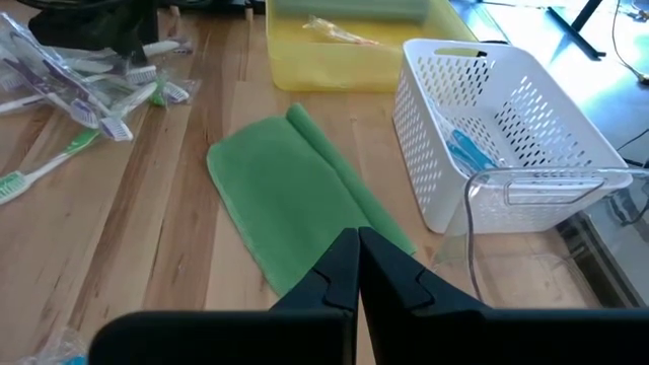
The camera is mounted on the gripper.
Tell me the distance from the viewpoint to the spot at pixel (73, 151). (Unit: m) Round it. Roughly 0.30 m from the viewpoint.
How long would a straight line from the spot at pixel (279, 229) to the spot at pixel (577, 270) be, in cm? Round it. 26 cm or so.
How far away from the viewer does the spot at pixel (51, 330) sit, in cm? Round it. 21 cm, roughly.
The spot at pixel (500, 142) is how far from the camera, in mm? It's 376 mm away.
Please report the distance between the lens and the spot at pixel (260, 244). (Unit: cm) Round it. Around 27 cm.
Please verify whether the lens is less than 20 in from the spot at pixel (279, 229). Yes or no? Yes
